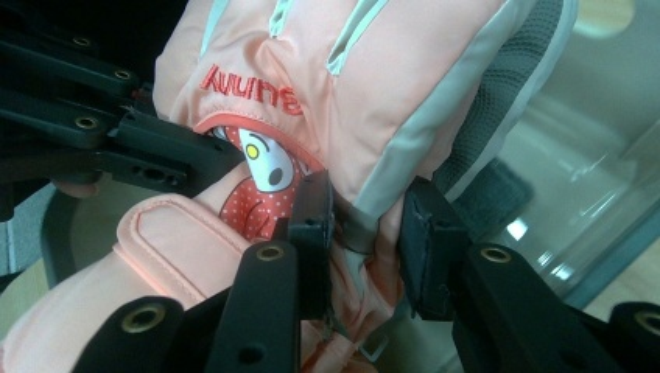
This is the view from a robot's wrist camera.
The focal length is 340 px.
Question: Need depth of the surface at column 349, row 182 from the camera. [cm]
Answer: 8.7 cm

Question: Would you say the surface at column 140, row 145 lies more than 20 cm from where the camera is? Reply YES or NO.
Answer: NO

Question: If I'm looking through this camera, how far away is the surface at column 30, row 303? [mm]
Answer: 268 mm

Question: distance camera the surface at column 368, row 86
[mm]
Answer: 77 mm

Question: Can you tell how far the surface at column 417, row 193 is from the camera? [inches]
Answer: 3.4 in

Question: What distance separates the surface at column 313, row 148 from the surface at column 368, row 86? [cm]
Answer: 2.7 cm

